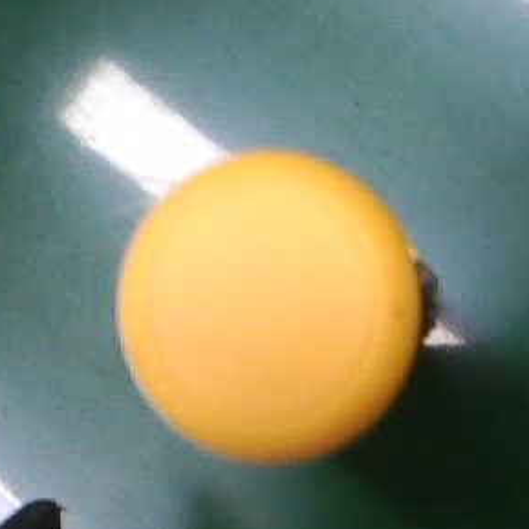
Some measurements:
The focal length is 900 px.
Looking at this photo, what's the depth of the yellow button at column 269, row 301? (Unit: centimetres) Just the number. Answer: 10.0
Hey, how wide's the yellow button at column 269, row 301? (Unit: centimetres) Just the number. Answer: 3.5
